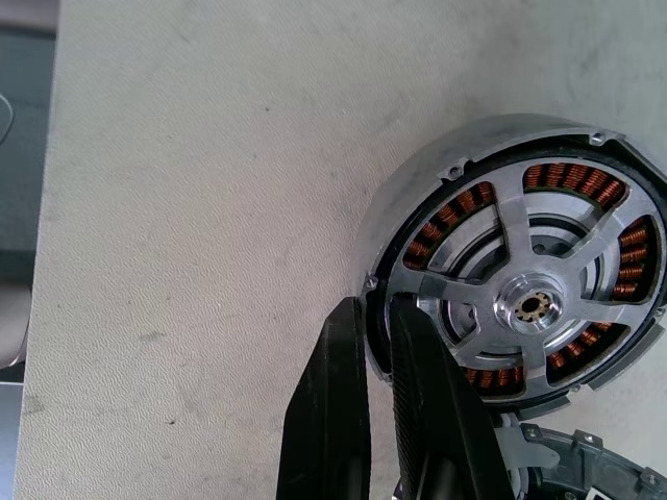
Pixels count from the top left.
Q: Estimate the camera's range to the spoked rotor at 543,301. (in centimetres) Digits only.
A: 9.8
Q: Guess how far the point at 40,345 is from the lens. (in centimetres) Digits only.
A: 13.4
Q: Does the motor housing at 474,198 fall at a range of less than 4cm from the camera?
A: no
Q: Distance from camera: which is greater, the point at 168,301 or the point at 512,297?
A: point at 168,301
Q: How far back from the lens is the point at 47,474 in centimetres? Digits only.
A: 14.3
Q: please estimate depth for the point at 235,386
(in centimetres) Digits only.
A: 15.1
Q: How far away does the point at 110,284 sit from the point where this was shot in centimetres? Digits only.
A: 13.6
